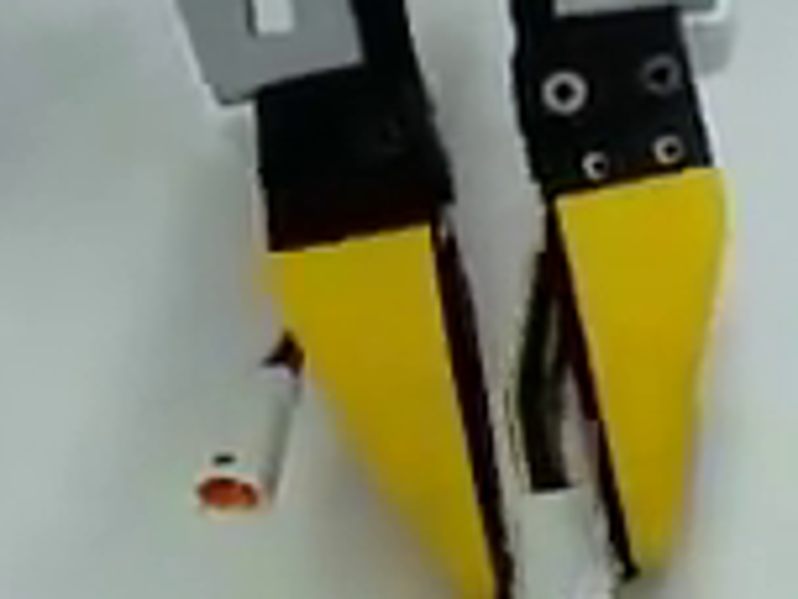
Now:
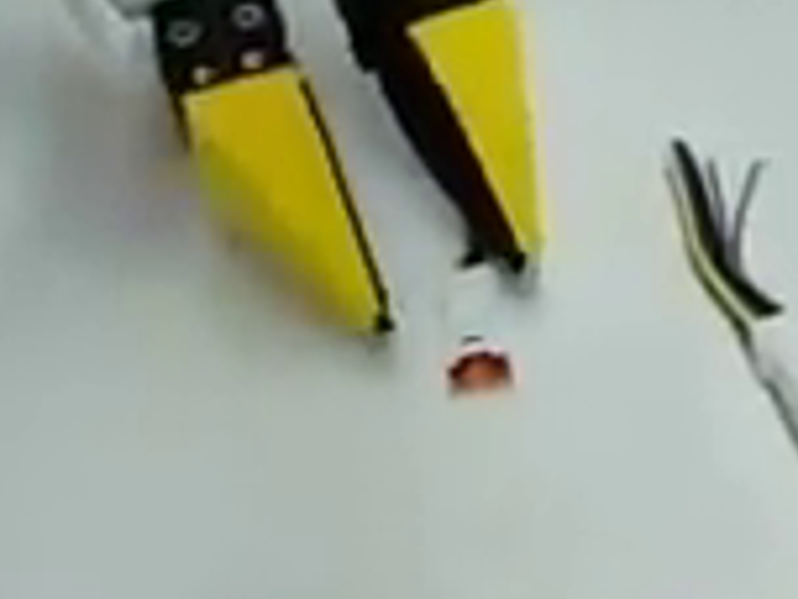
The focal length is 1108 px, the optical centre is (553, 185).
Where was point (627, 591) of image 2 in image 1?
out of view
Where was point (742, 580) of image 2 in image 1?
out of view
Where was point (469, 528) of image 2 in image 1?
out of view
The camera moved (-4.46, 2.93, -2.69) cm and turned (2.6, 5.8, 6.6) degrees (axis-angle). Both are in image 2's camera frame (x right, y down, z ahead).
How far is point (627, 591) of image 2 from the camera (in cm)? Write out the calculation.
Match in image 1: out of view, so can't triangulate
Estimated depth: about 14.2 cm
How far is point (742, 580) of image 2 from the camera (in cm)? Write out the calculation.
Match in image 1: out of view, so can't triangulate
Estimated depth: about 14.2 cm
